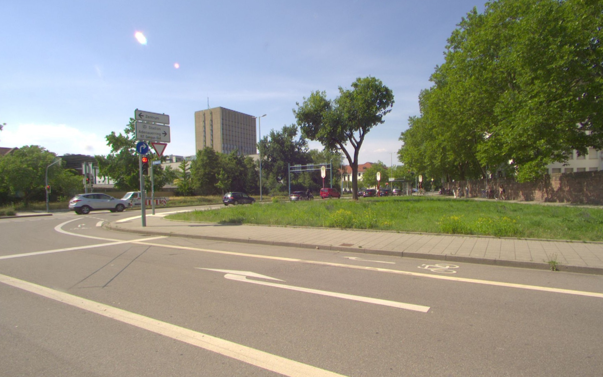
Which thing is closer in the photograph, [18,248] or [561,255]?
[561,255]

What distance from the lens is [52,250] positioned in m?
9.59

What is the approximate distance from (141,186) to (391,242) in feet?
175

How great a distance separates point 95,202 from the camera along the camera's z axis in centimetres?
2767

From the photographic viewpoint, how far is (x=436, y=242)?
9.47 meters

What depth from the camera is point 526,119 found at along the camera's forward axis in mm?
23979

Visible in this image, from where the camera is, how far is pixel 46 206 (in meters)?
44.9

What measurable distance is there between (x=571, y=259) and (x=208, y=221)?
13.7 m

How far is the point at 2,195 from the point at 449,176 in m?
75.3

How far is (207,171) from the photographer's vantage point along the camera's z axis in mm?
70965

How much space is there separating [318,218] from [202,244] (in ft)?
20.6

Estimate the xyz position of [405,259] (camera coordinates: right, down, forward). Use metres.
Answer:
(2.49, 1.65, 8.06)

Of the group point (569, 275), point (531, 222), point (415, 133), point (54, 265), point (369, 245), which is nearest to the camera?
point (569, 275)

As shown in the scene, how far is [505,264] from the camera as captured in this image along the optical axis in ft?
23.8

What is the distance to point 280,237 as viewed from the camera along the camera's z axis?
11.2 meters

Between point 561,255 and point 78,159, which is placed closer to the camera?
point 561,255

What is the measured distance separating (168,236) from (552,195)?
1217 inches

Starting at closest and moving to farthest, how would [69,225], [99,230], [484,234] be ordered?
[484,234] < [99,230] < [69,225]

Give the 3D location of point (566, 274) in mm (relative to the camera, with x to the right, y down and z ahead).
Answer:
(5114, 1610, 6532)

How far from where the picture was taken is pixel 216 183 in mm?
72313

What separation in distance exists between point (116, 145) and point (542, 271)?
64.8m

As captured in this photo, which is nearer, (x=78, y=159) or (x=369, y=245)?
(x=369, y=245)

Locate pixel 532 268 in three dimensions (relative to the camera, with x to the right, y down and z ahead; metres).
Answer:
(4.78, 1.60, 6.98)
